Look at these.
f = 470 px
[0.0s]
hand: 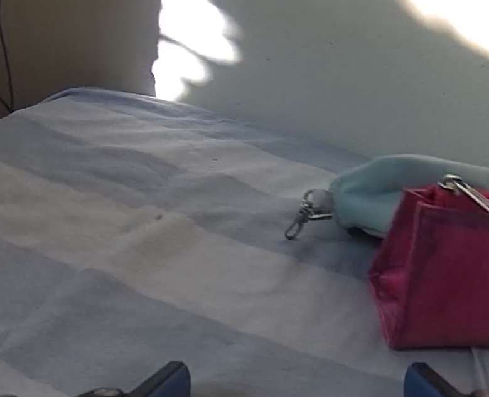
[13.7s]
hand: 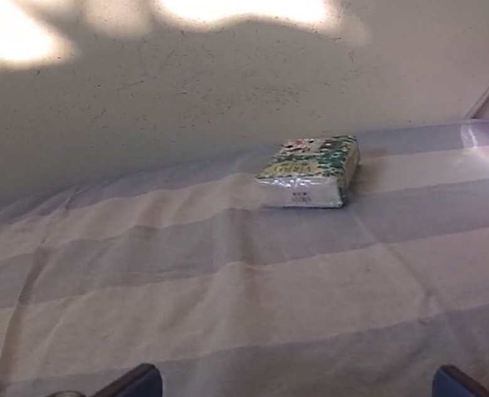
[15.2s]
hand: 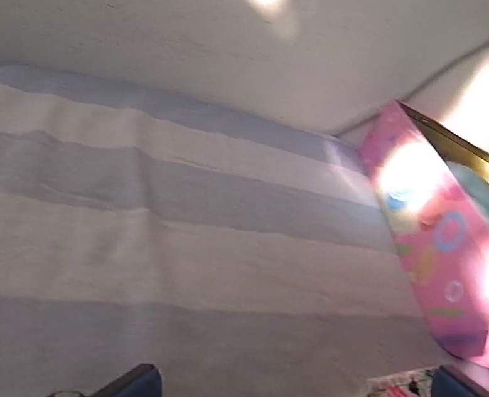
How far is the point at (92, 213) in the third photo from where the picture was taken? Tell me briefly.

Maybe 217 millimeters.

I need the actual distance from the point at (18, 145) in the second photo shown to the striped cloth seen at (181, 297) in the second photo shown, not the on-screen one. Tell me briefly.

256 millimeters or so.

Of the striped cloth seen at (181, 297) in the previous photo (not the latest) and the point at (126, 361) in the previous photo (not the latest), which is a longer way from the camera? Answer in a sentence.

The striped cloth seen at (181, 297) in the previous photo (not the latest) lies farther out.

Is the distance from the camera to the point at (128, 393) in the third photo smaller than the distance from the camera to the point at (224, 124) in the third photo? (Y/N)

Y

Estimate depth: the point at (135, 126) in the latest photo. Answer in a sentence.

It's roughly 308 millimeters from the lens.

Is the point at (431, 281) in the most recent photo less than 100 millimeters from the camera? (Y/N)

N

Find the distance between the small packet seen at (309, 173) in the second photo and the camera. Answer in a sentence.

It's roughly 283 millimeters from the lens.

